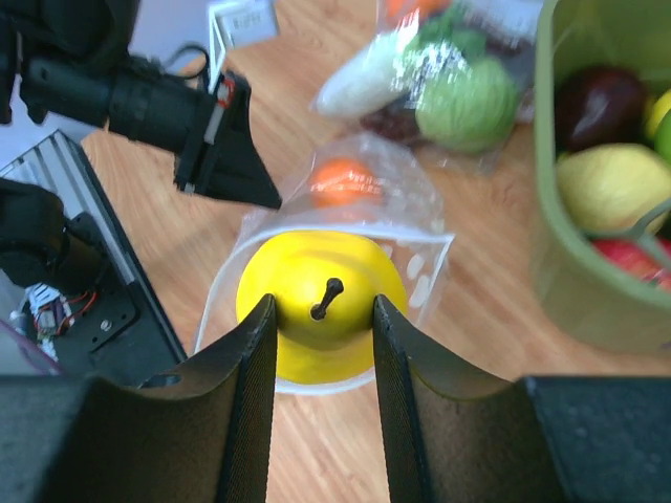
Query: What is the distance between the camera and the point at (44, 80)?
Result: 26.2 cm
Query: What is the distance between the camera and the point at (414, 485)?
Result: 7.6 cm
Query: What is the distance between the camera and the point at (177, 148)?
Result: 31.3 cm
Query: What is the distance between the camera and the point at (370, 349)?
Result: 16.1 cm
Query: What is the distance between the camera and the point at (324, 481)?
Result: 34.1 cm
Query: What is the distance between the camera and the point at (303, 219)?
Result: 36.5 cm
